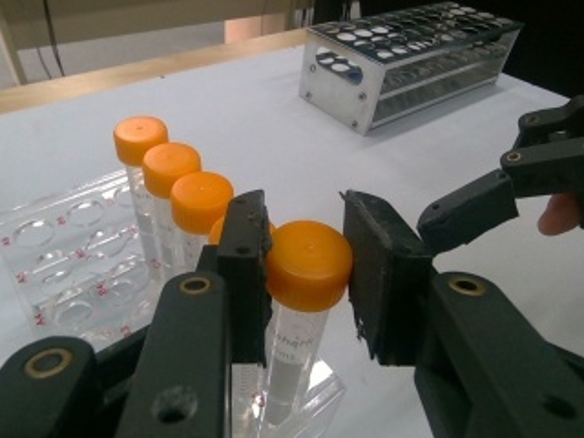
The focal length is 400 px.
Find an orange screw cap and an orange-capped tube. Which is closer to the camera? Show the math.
Orange screw cap: pixel (139, 132), depth ≈ 15.3 cm
Orange-capped tube: pixel (309, 260), depth ≈ 9.3 cm
Depths: 9.3 < 15.3
Answer: orange-capped tube
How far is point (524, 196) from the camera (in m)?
0.157
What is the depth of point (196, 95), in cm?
43.3
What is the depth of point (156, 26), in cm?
154.9
